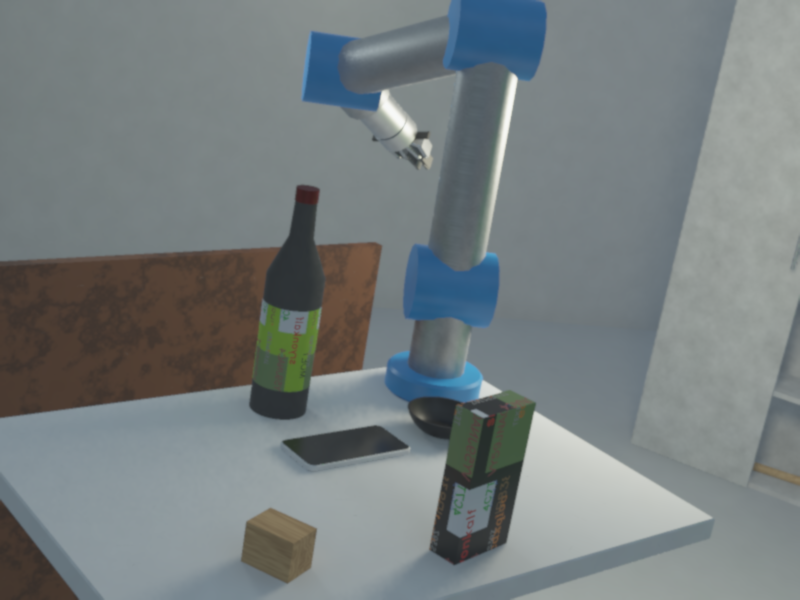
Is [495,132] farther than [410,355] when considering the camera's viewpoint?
No

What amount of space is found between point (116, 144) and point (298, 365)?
8.308 feet

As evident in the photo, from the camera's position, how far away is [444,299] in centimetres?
164.8

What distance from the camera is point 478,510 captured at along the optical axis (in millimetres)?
1288

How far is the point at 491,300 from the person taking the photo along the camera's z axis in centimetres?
165.6

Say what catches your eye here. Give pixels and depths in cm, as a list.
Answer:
- bottle (290, 318): 152.5 cm
- box (481, 475): 126.9 cm

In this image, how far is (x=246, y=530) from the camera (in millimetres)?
1219

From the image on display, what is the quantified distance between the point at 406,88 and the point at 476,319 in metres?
2.46

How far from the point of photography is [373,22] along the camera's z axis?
3.92 meters

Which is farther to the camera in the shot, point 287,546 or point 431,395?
point 431,395

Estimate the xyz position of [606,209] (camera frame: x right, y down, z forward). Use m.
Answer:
(0.735, -0.322, 4.315)

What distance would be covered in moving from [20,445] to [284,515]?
0.35 m

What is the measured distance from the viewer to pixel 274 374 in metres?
1.55

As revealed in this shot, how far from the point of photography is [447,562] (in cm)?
129.5

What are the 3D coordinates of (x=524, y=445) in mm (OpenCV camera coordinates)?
(135, 158, 1312)

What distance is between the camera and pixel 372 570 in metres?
1.25

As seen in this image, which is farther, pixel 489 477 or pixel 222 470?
pixel 222 470

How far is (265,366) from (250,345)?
14.42 inches
